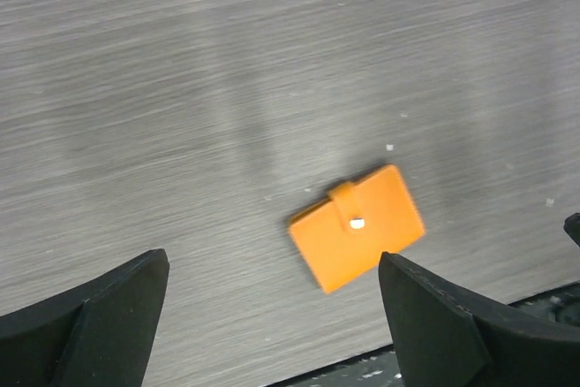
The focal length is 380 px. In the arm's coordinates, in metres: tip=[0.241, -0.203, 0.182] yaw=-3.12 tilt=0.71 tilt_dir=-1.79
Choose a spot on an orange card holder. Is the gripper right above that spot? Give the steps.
Orange card holder: pixel (363, 223)
Where the gripper would land: (232, 198)
Offset right in the picture ≈ 0.106 m
Offset up in the picture ≈ -0.020 m
Picture right, in the arm's axes = (cos(yaw), sin(yaw)) = (cos(-3.12), sin(-3.12)) = (-1.000, -0.022)
Picture up, in the arm's axes = (-sin(yaw), cos(yaw)) = (0.022, -1.000)
Move = offset right * picture right + offset up * picture up = 0.106 * (-1.000, -0.022) + (-0.020) * (0.022, -1.000) = (-0.106, 0.018) m
Target = tip + move = (0.241, -0.203) + (-0.106, 0.018) = (0.135, -0.185) m
Length of the move = sqrt((-0.106)^2 + 0.018^2) = 0.108 m
Lined up (within 0.02 m)? 0.108 >= 0.02, so no
